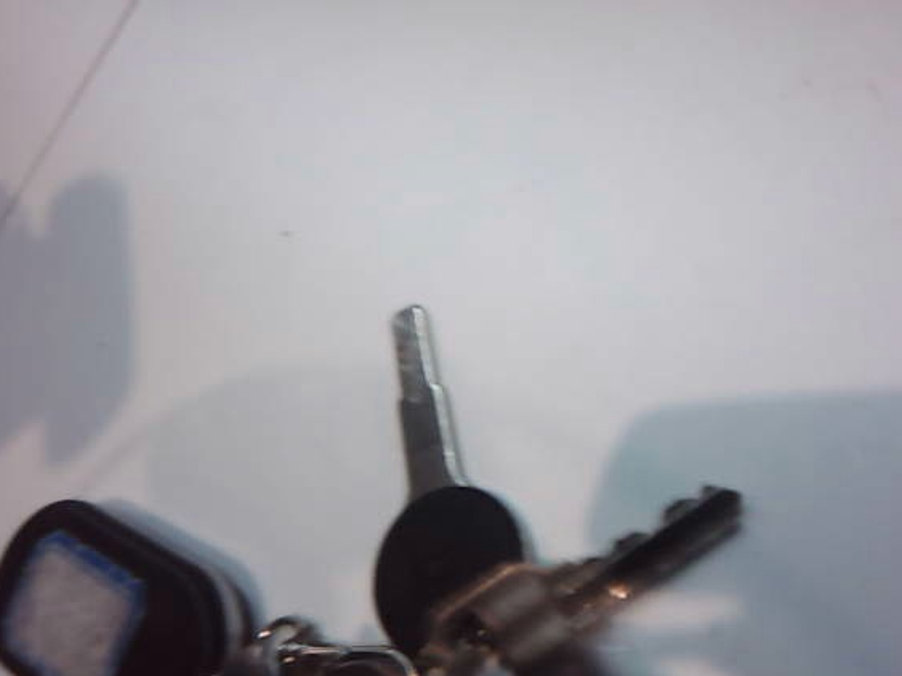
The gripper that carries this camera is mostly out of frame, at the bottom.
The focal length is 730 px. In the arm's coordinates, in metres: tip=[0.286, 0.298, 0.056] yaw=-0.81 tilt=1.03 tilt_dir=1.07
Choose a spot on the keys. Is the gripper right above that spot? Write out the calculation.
Keys: at (495, 615)
Spot straight below the gripper: (475, 669)
Gap right in the image ≈ 0.005 m
Gap up in the image ≈ 0.008 m
Image right, in the arm's axes = (cos(yaw), sin(yaw)) = (cos(-0.81), sin(-0.81)) = (0.689, -0.724)
Image up, in the arm's axes = (-sin(yaw), cos(yaw)) = (0.724, 0.689)
Move = gap right × image right + gap up × image up = 0.005 × (0.689, -0.724) + 0.008 × (0.724, 0.689) = (0.009, 0.002) m
Goal = tip + move = (0.286, 0.298) + (0.009, 0.002) = (0.295, 0.300) m
Length of the move = √(0.009² + 0.002²) = 0.009 m
Lined up (within 0.02 m)? 0.009 < 0.02, so yes
